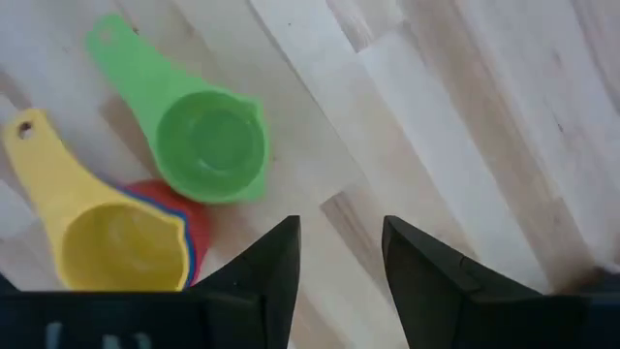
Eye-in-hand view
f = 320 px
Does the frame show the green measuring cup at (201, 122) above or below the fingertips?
above
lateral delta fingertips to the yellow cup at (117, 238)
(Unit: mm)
149 millimetres to the left
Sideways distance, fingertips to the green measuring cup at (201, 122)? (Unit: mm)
93 millimetres to the left
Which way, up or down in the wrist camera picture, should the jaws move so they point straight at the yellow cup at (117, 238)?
down
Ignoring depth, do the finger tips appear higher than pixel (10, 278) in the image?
yes
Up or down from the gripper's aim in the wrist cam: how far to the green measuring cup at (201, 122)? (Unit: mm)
12 millimetres up
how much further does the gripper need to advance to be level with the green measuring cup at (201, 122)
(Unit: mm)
132 millimetres
